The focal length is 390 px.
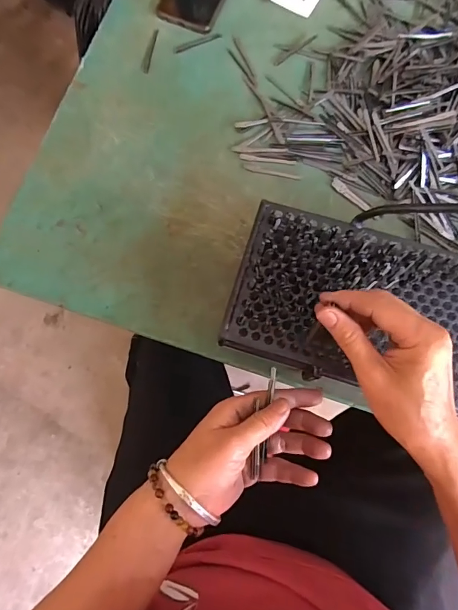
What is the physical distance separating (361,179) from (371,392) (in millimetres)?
286

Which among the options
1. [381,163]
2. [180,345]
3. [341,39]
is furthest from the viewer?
[341,39]

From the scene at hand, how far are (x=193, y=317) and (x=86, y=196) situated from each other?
19.2 centimetres

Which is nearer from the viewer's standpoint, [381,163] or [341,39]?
[381,163]

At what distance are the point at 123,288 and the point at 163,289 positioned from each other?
0.142 feet

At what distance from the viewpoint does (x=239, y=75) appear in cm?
49.4

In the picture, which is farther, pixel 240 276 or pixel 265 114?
pixel 265 114

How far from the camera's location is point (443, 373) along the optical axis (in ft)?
0.831

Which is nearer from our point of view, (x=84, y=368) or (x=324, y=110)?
(x=324, y=110)

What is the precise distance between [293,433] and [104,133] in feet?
1.318

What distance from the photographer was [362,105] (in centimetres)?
47.5

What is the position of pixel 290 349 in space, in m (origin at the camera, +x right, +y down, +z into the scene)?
(0.054, 0.039, 0.345)

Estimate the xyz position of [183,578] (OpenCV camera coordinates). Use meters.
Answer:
(-0.039, 0.236, 0.336)

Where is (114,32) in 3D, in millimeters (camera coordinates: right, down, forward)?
(-148, -353, 504)

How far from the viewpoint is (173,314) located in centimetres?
41.9

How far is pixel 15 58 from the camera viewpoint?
4.271ft

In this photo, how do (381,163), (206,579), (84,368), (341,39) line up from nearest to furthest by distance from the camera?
(206,579) < (381,163) < (341,39) < (84,368)

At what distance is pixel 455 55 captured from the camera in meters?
0.492

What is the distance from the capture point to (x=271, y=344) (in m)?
0.346

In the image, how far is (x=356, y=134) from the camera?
1.525ft

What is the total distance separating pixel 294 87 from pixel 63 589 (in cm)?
55.4

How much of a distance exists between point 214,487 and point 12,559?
0.951m

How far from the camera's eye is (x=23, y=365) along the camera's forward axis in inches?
40.15
